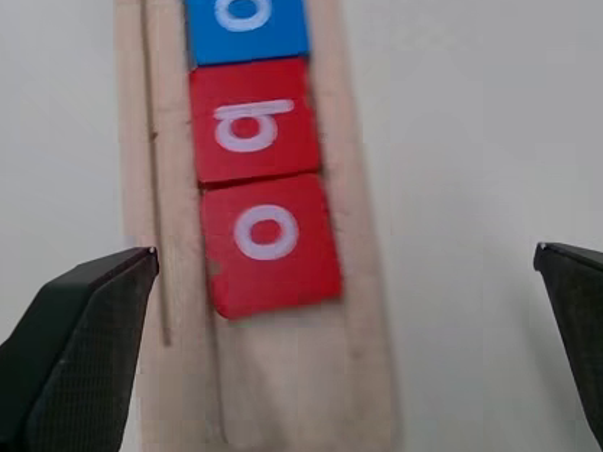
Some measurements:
- How much distance separates the camera from the spot at 405,116? Measure in mm.
- Approximately 147 mm.
- How much distance separates the camera from the spot at 349,394? Measure in mm.
- Approximately 137 mm.
- How much distance separates the camera from the spot at 590,273? Measure in mm.
- Approximately 88 mm.
- How much distance separates the camera from the spot at 83,185? Measure in mm.
- Approximately 142 mm.
- How much distance separates the camera from the spot at 349,94? Measure in mm.
- Approximately 149 mm.
- How much distance separates the camera from the spot at 295,94? Measure in mm.
- Approximately 146 mm.
